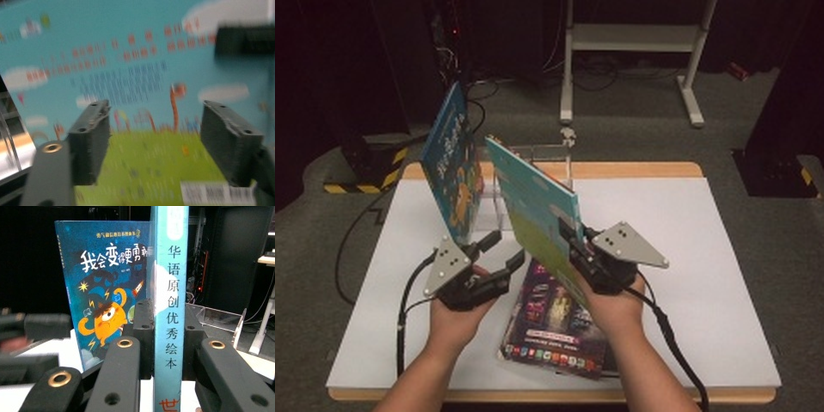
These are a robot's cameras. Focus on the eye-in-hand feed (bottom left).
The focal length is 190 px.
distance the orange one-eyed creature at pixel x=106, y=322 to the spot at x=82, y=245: 15.1cm
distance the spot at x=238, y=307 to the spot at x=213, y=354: 172.4cm
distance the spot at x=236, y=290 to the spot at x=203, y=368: 170.5cm
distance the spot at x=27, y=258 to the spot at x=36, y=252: 6.0cm
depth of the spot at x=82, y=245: 29.4cm
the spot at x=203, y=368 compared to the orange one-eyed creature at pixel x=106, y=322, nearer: the spot at x=203, y=368
